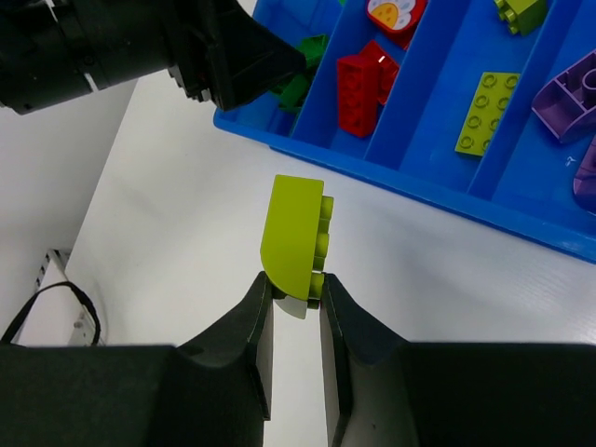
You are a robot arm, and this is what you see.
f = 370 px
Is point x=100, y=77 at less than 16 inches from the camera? yes
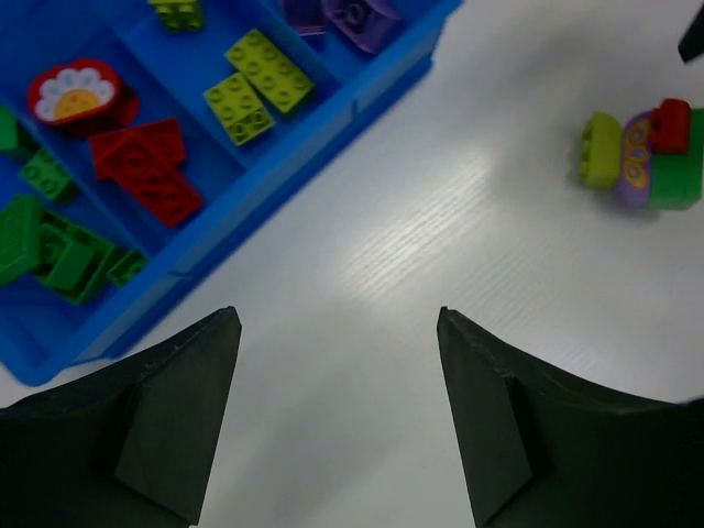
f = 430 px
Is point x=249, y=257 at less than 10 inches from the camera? no
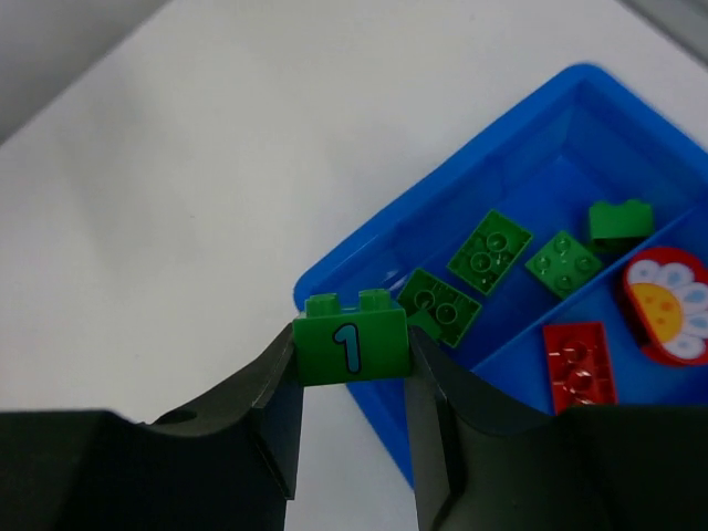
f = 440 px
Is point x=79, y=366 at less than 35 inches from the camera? yes
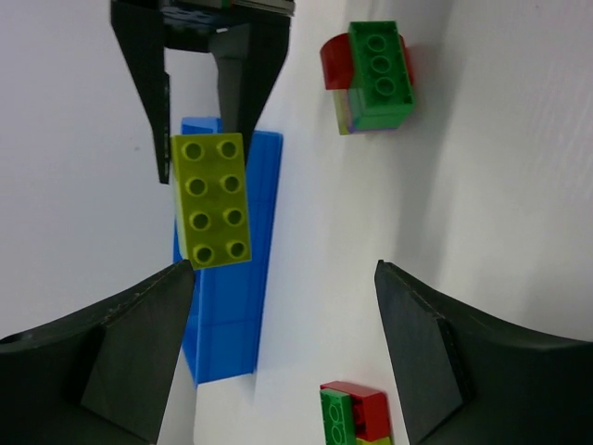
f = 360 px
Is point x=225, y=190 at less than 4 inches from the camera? no
